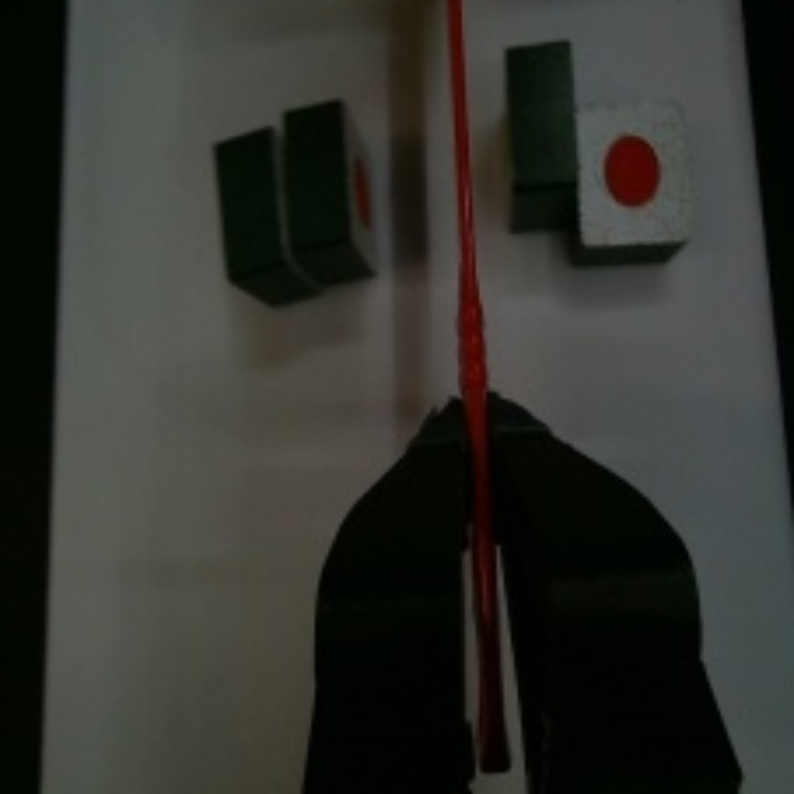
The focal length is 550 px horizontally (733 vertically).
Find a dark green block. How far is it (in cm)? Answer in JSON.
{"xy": [550, 138], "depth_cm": 18.2}
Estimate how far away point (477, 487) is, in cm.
11.4
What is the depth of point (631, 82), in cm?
22.2
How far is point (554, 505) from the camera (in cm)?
8.6
